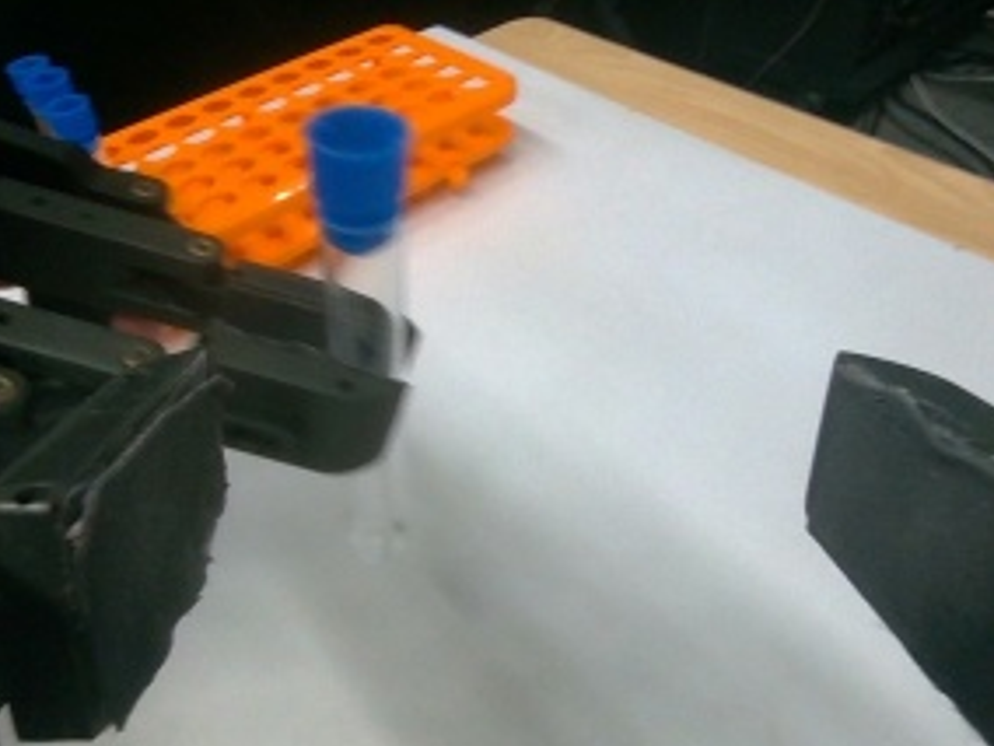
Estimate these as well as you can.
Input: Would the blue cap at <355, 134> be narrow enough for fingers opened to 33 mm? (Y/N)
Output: Y
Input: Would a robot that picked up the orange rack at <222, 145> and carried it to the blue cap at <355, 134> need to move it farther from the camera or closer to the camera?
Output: closer
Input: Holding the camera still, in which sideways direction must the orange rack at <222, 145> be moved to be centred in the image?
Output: right
